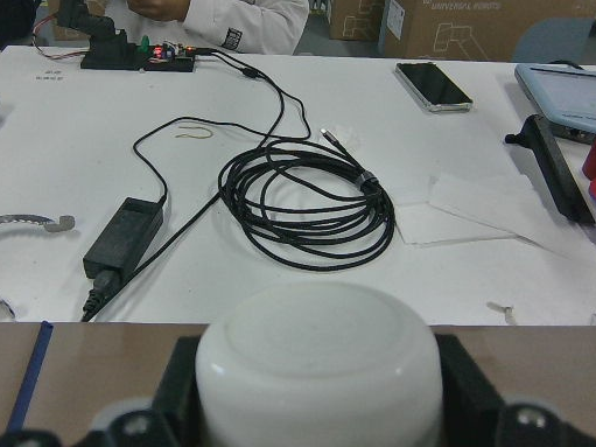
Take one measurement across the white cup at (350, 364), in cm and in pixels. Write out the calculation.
Real span ≈ 5.5 cm
Edges: (196, 364), (439, 364)
Span in the image = 439 - 196 = 243 px
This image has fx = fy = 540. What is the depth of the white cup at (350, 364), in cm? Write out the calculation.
Depth = focal length * real span / span in the image = 540 * 5.5 / 243 = 12.2 cm
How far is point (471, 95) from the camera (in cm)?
94.4
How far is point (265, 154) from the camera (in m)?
0.751
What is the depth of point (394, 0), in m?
2.532
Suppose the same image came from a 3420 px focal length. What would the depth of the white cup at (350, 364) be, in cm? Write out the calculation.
Depth = focal length * real span / span in the image = 3420 * 5.5 / 243 = 77.4 cm
